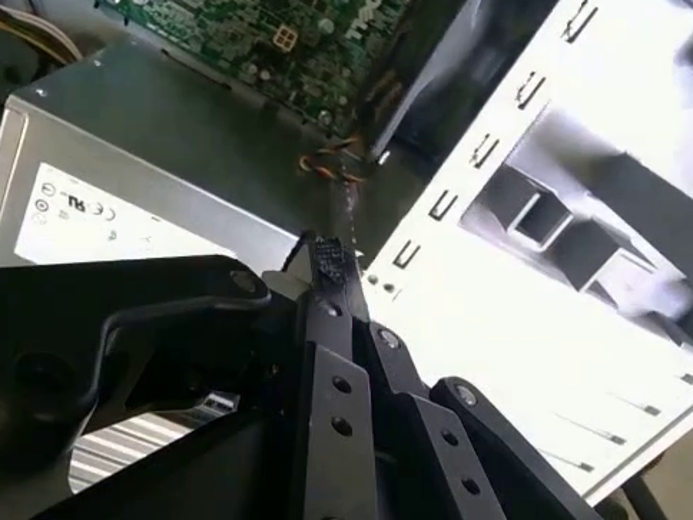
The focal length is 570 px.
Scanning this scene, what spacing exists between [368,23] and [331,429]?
0.934 feet

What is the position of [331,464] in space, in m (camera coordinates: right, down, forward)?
(-0.002, 0.027, 0.072)

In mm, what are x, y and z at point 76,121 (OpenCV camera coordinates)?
(-96, -50, 197)

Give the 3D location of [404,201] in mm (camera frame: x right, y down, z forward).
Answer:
(21, -21, 211)

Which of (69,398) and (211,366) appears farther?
(211,366)

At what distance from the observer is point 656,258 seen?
410mm

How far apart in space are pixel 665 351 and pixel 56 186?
17.78 inches

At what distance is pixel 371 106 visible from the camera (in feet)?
0.815

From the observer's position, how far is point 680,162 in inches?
14.77

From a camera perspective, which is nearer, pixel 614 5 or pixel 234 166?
pixel 614 5

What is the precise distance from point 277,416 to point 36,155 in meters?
0.162

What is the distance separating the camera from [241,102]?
0.327 meters

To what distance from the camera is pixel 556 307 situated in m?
0.432

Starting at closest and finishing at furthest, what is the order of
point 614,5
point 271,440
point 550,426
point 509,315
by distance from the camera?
point 271,440 < point 614,5 < point 509,315 < point 550,426

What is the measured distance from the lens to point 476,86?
7.62 inches

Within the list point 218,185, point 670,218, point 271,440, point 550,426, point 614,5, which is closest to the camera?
point 271,440

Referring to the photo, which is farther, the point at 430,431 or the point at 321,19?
the point at 321,19

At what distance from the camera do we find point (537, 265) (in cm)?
41.1

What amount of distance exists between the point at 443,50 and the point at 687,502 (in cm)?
213.6

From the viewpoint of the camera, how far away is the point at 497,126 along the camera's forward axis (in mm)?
187

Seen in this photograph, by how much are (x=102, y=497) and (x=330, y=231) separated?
0.607ft

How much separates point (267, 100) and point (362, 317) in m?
0.242

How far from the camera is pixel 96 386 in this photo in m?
0.069
